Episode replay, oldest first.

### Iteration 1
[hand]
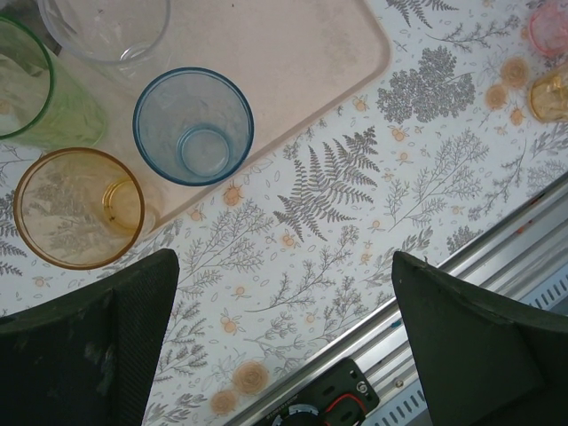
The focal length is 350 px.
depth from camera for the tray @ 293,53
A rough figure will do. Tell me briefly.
The camera is separated from the tray @ 293,53 by 39cm.
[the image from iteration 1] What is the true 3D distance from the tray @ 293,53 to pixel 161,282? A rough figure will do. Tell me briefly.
Measured point to point, the tray @ 293,53 and pixel 161,282 are 34cm apart.
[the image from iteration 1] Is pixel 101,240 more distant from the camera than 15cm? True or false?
true

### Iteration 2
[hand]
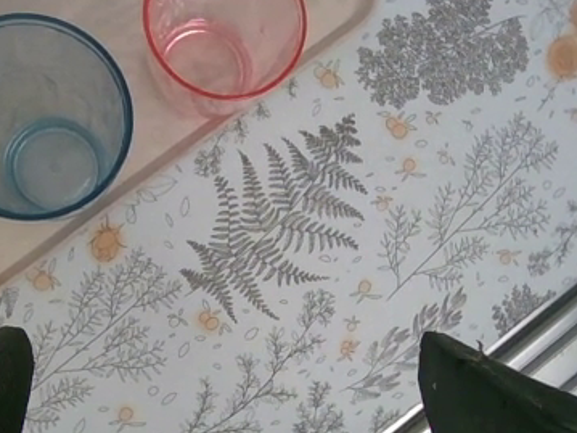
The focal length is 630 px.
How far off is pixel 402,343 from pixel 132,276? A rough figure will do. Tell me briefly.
In the real scene, pixel 132,276 and pixel 402,343 are separated by 19cm, point to point.
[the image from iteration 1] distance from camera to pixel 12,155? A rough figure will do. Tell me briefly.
The z-distance from the camera to pixel 12,155 is 35cm.
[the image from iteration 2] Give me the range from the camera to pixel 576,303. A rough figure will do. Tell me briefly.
Along the camera's viewing axis, pixel 576,303 is 48cm out.
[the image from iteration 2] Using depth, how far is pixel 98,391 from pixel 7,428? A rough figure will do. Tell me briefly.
The distance separating pixel 98,391 and pixel 7,428 is roughly 27cm.
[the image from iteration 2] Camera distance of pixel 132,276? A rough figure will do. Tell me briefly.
The depth of pixel 132,276 is 39cm.
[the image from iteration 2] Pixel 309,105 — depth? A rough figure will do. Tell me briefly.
Pixel 309,105 appears at a camera distance of 43cm.
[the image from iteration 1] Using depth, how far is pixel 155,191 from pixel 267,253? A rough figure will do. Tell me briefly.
In the real scene, pixel 155,191 and pixel 267,253 are separated by 14cm, point to point.
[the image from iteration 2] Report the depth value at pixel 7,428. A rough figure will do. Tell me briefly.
Pixel 7,428 lies at roughly 12cm from the camera.
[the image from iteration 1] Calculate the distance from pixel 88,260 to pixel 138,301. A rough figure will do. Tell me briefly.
The 3D distance between pixel 88,260 and pixel 138,301 comes to 17cm.
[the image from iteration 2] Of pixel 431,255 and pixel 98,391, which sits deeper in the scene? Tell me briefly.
Between pixel 431,255 and pixel 98,391, the more distant from the lens is pixel 431,255.
